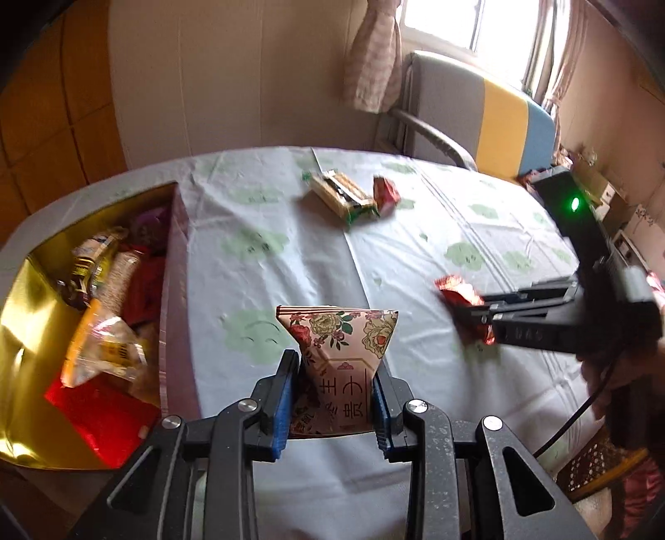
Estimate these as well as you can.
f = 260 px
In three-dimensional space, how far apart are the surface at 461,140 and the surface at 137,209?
127.0 centimetres
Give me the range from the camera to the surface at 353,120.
110.0 centimetres
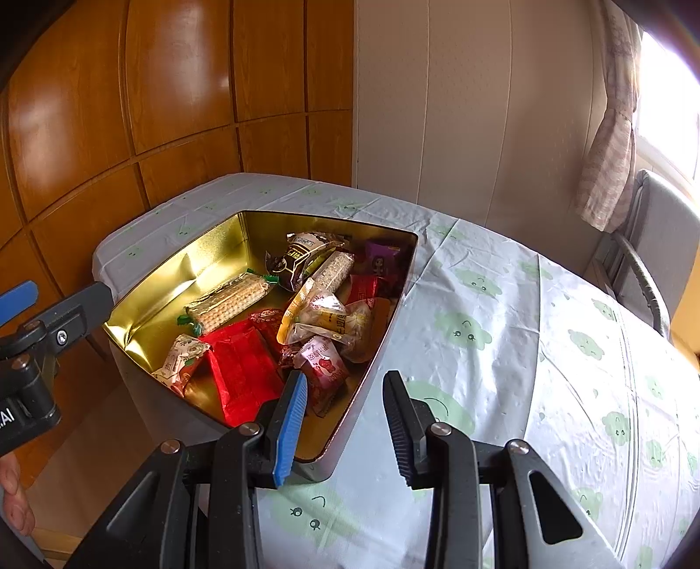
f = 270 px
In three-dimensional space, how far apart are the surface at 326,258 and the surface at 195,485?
28.3 centimetres
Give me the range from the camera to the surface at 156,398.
20.0 centimetres
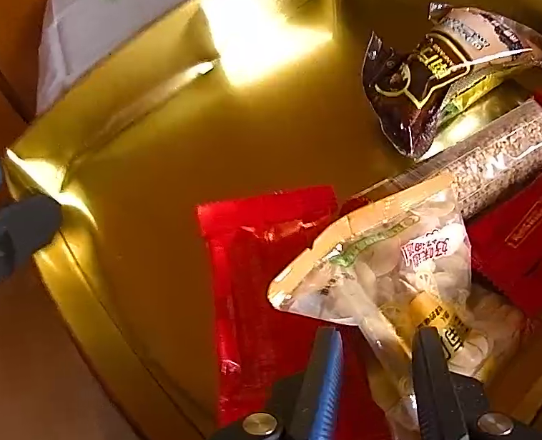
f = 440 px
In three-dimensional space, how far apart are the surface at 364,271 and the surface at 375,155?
8.8 centimetres
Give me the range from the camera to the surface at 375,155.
20.9 centimetres
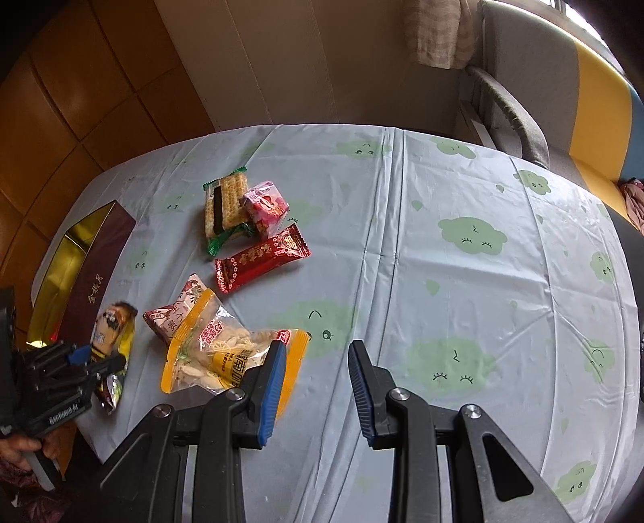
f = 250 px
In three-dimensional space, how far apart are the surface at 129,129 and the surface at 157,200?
96.4 centimetres
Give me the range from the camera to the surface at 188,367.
13.8 centimetres
